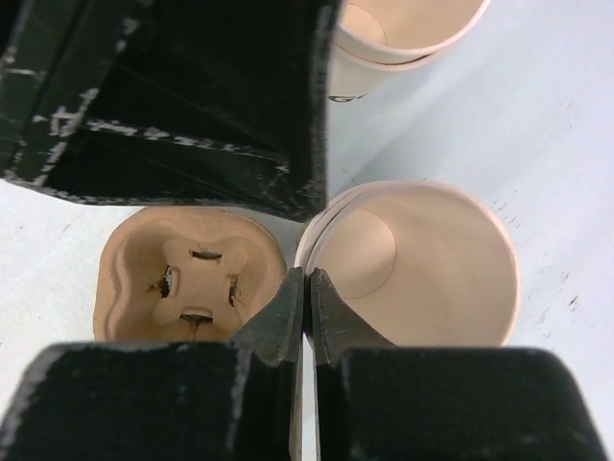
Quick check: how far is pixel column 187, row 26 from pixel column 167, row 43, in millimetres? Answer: 5
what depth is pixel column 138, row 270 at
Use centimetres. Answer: 22
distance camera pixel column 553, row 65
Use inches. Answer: 12
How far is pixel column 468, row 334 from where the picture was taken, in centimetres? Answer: 16
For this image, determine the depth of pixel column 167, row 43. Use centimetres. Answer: 7
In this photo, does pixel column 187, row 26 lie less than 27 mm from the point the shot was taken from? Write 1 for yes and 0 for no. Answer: 0
